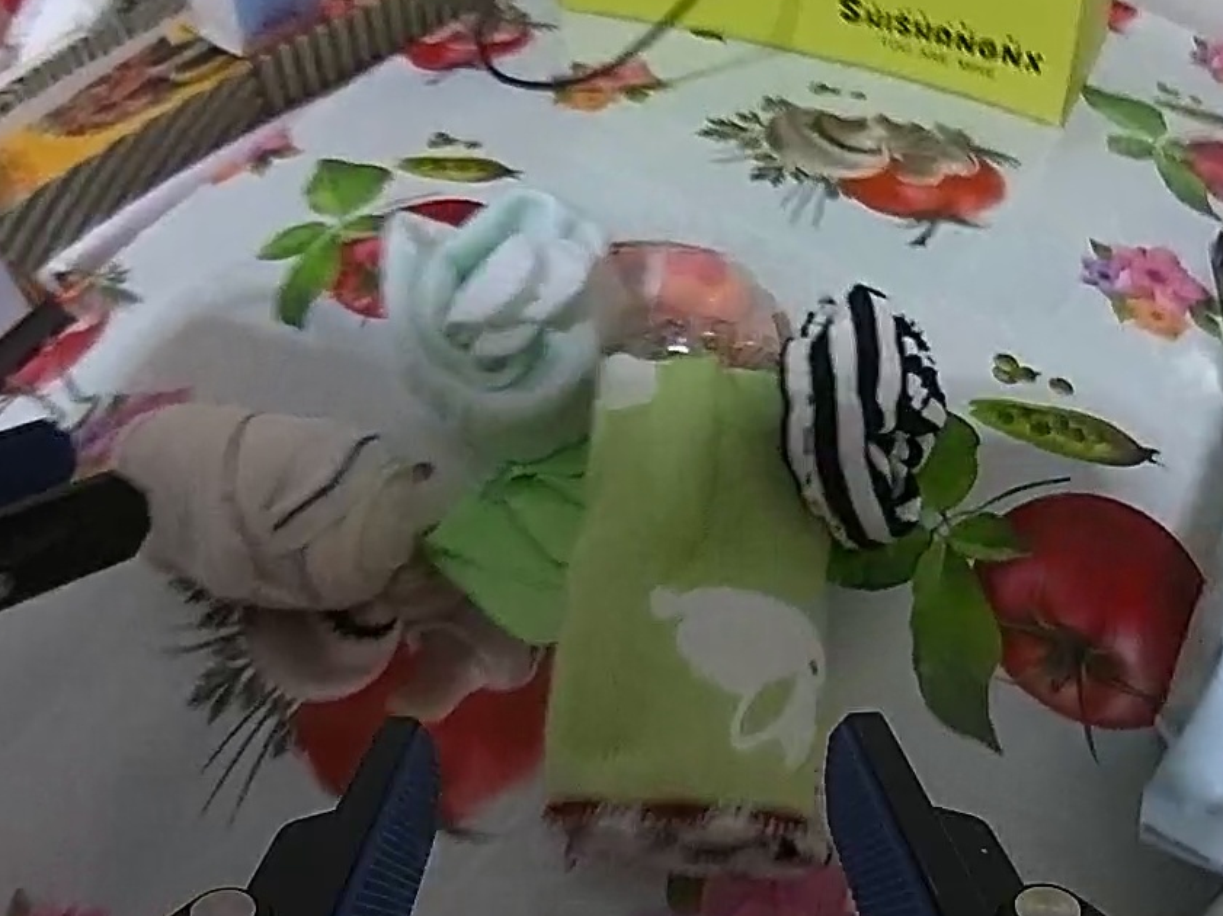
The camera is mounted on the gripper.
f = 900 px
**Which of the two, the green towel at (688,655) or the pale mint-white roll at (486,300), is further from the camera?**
The pale mint-white roll is the more distant one.

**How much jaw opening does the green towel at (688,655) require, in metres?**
Close to 0.053m.

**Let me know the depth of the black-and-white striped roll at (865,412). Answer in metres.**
Around 0.168m.

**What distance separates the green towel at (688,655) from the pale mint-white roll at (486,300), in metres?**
Approximately 0.090m.

